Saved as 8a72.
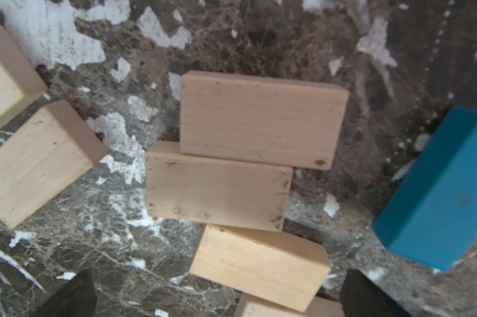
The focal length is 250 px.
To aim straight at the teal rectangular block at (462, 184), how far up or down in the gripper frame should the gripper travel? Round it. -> Up 3 centimetres
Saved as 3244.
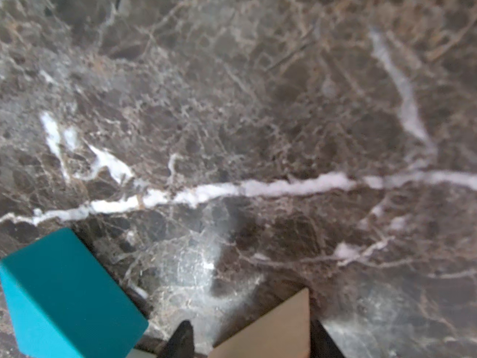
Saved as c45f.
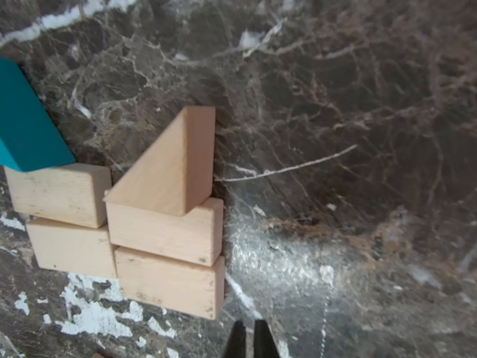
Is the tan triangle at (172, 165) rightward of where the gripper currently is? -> Nope
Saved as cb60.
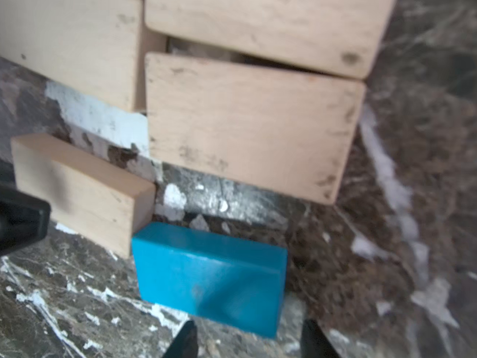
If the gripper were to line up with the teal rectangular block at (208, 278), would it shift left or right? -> Left
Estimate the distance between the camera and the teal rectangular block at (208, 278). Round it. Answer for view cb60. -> 9 centimetres
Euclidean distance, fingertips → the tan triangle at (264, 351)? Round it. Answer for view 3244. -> 1 centimetre
